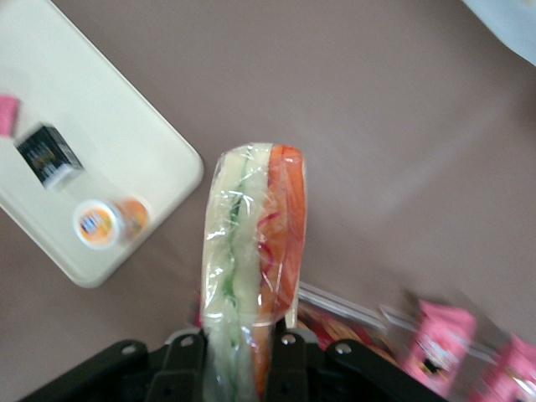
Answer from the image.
1. the small black packet @ (48, 156), width
I need it in cm. Tell me briefly.
Roughly 5.7 cm.
2. What is the depth value of the small black packet @ (48, 156)? I need it in cm. Tell me briefly.
Somewhere near 43.8 cm.
3. How far from the camera would you say the orange-lidded cup @ (101, 224) is? I need it in cm. Answer in a sentence.
I'd say 38.3 cm.
4. In terms of depth, which comes first from the camera: the sandwich @ (252, 251) or the cream-beige tray @ (92, 142)? Answer in a sentence.
The sandwich is in front.
